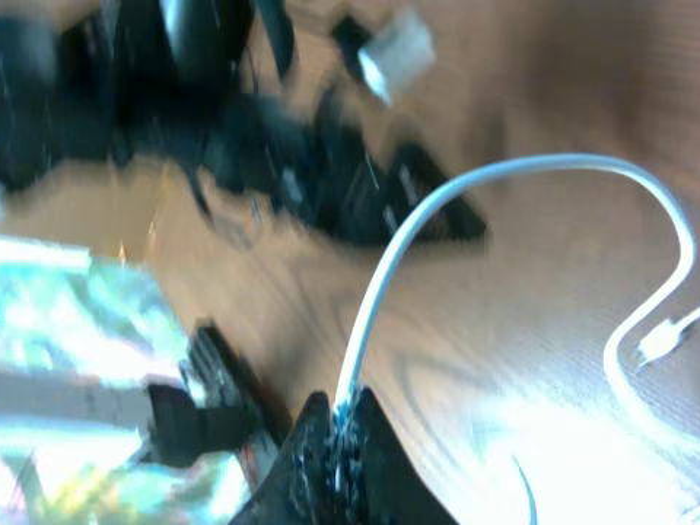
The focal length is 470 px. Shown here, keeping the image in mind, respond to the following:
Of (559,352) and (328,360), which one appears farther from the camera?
(328,360)

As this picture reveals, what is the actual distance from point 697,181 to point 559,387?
157 mm

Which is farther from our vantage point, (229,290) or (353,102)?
(229,290)

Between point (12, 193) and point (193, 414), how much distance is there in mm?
364

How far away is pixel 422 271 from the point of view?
439 millimetres

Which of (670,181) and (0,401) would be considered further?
(0,401)

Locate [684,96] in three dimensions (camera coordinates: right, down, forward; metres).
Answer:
(0.212, -0.105, 0.307)

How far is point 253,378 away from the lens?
24.28 inches

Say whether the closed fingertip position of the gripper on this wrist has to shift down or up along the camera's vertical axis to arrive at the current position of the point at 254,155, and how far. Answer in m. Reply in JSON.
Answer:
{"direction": "up", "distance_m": 0.092}

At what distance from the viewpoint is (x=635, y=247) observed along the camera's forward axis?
1.032ft

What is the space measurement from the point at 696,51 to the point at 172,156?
32.7cm

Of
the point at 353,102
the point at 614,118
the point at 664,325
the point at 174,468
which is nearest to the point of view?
the point at 664,325

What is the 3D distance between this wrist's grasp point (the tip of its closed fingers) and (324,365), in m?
0.432

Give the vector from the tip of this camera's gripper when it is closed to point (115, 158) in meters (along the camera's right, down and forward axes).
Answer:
(-0.114, -0.087, 0.139)

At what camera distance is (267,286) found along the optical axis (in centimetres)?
62.2

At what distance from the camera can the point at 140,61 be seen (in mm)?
223

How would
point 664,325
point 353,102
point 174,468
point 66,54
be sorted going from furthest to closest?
1. point 353,102
2. point 174,468
3. point 664,325
4. point 66,54

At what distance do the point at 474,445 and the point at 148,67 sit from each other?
34.5 centimetres

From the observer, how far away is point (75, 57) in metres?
0.207

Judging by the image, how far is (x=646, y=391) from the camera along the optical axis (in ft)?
0.979

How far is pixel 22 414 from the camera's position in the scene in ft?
1.207

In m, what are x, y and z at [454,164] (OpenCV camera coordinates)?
(0.093, -0.089, 0.430)

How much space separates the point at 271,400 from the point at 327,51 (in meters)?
0.443

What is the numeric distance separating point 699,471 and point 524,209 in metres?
0.198

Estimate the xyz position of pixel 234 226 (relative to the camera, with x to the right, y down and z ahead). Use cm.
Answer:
(-17.7, -5.4, 71.3)

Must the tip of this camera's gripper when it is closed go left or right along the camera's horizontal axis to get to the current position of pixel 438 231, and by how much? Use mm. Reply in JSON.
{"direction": "right", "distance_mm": 51}

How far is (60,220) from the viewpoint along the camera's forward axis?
86.6 centimetres
